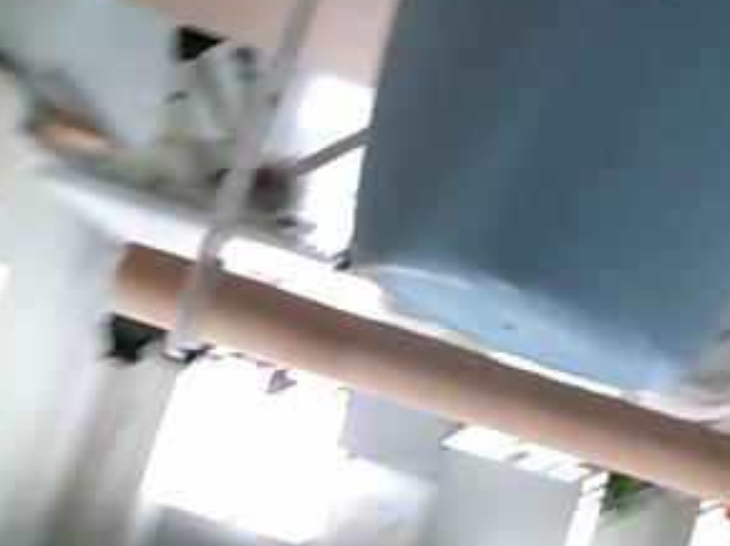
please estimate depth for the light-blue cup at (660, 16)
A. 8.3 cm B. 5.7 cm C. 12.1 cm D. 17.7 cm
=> C
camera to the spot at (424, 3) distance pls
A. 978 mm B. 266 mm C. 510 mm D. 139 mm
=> D
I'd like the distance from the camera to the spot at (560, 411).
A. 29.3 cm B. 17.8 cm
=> B
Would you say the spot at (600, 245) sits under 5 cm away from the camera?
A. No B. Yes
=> A
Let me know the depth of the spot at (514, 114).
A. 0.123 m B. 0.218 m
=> A
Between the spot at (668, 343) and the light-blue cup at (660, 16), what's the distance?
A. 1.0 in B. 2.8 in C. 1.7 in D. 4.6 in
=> C
